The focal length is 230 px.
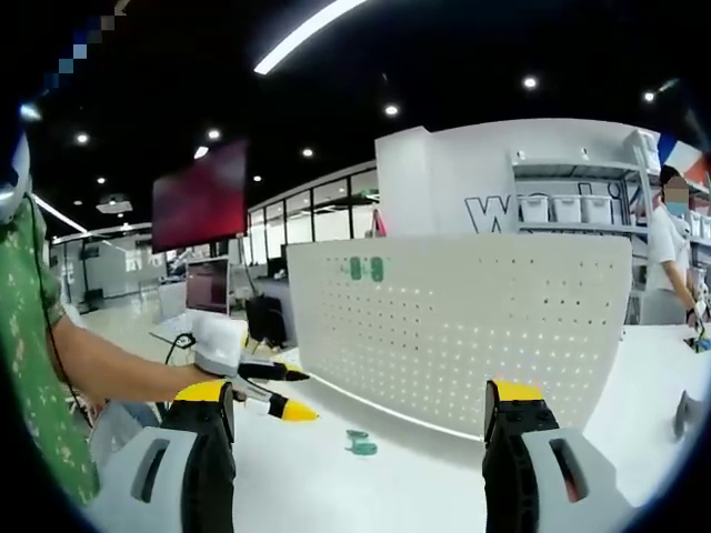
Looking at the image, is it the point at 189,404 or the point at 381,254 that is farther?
the point at 381,254

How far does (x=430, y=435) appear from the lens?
0.36 metres

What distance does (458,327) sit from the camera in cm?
33.5

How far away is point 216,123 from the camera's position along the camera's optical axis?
7.553 ft

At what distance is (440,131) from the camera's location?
8.064 ft

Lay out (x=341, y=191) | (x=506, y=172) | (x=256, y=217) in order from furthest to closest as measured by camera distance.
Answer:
(x=256, y=217)
(x=341, y=191)
(x=506, y=172)

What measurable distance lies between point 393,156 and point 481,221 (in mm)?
1343

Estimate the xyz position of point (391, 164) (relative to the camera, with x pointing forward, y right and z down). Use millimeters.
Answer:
(2716, 408, -1391)

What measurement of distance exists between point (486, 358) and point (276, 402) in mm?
311

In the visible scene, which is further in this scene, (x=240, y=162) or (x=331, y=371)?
(x=240, y=162)

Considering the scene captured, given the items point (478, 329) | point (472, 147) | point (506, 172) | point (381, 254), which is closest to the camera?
point (478, 329)

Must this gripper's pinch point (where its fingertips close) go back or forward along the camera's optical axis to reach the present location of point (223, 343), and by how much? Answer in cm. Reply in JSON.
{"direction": "forward", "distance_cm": 12.0}

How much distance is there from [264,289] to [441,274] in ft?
9.10

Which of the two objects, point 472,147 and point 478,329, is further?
point 472,147

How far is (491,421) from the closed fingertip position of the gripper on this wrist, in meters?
0.07

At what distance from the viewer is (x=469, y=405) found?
0.33 meters

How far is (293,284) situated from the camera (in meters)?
0.60

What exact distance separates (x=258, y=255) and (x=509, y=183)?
5.53 metres

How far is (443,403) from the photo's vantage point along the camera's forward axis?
0.36 metres

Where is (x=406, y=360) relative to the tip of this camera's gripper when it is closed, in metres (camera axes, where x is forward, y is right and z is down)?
(0.279, 0.075, 0.102)

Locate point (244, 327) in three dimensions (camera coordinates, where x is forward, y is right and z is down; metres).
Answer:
(0.290, -0.156, 0.071)

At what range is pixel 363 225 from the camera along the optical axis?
13.277 feet

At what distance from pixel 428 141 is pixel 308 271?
2.72 meters

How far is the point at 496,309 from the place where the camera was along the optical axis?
293 mm

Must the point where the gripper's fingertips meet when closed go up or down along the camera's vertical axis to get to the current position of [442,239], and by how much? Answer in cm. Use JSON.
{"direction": "up", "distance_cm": 10.9}

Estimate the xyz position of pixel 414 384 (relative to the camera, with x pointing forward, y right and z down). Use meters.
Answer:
(0.400, 0.105, 0.207)

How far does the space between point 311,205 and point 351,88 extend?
9.388 feet
